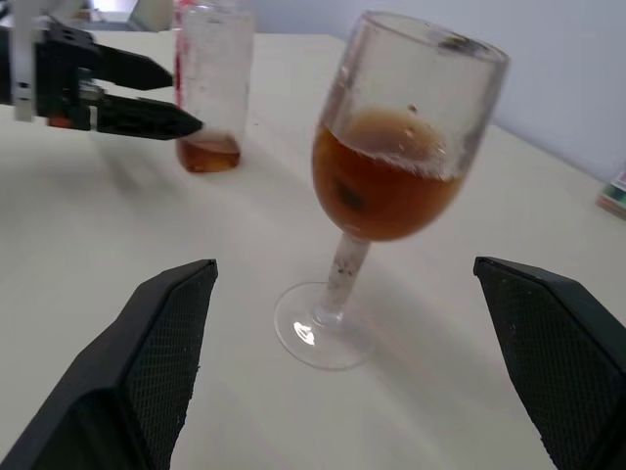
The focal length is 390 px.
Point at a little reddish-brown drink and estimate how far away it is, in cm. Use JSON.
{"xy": [381, 180], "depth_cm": 15.6}
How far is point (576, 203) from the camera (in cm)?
46.4
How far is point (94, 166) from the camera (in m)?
0.318
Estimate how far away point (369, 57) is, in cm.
14.3
